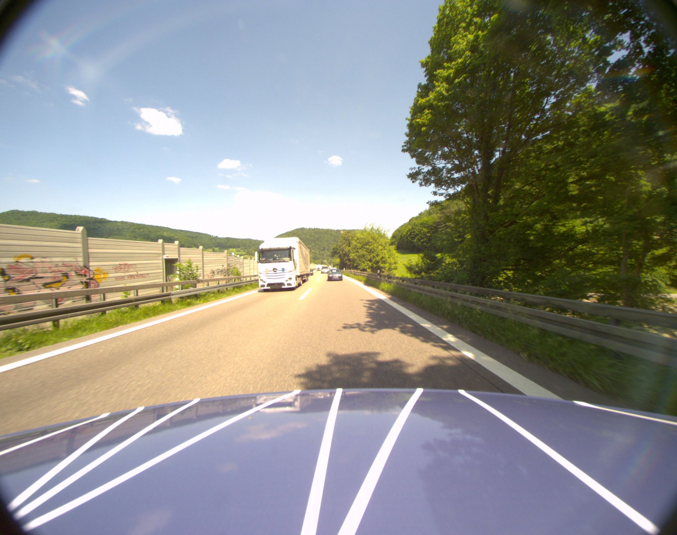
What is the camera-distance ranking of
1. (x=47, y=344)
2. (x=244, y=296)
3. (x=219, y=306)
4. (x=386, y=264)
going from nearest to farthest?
1. (x=47, y=344)
2. (x=219, y=306)
3. (x=244, y=296)
4. (x=386, y=264)

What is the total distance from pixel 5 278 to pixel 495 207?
19303 millimetres

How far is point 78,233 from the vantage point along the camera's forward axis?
859 cm

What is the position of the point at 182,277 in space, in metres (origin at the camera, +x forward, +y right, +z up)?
(14.47, -9.57, -0.46)

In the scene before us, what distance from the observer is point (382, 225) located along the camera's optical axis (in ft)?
183

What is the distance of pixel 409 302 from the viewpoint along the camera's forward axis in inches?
373

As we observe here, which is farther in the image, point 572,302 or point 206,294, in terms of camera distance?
point 206,294

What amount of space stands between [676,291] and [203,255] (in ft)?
224

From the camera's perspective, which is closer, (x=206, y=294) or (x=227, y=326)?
(x=227, y=326)

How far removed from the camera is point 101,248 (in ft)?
30.9

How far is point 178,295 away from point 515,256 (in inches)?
721

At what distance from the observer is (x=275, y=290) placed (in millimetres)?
18827

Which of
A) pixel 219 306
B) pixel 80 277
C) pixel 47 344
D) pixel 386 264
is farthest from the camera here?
pixel 386 264

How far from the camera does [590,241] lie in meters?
13.3

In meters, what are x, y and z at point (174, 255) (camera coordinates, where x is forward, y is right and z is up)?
(13.72, -9.53, 0.85)

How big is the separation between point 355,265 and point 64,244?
4951 cm

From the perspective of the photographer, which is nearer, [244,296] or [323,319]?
[323,319]

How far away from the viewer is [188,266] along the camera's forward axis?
49.6 feet

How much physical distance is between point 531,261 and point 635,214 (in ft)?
39.9

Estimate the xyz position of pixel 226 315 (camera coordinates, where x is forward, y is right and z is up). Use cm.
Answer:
(913, -437, -173)

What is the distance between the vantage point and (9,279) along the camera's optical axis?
265 inches

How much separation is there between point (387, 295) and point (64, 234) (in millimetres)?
12921

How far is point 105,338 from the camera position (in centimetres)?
636
